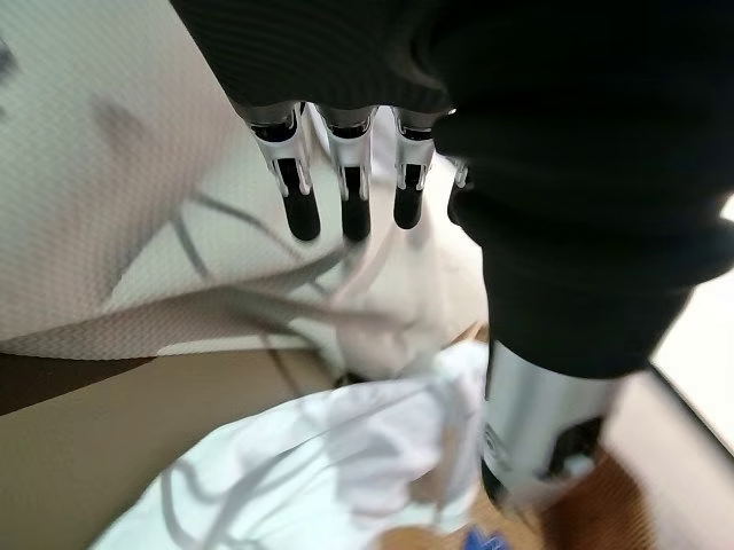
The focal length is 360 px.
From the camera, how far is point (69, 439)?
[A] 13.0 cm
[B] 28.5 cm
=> A
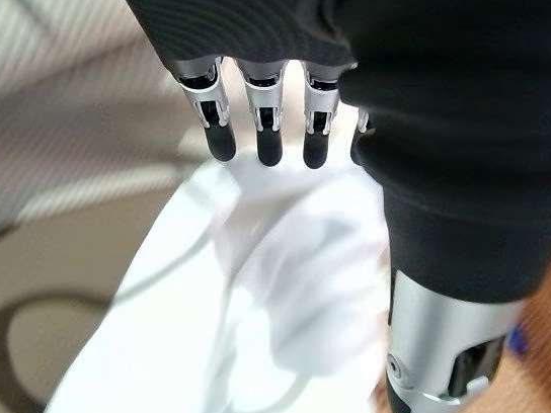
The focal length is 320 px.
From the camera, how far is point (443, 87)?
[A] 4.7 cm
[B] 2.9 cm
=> A
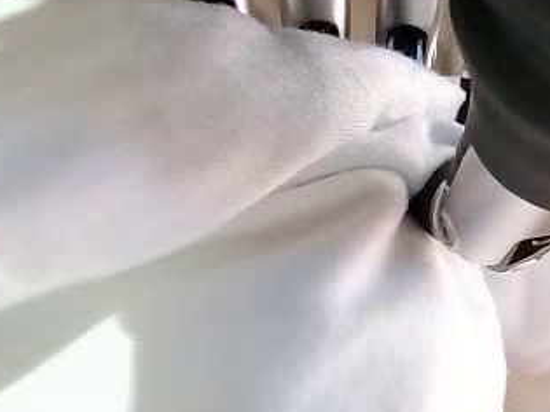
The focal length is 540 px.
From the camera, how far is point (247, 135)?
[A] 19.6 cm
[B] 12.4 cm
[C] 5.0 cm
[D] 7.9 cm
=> D
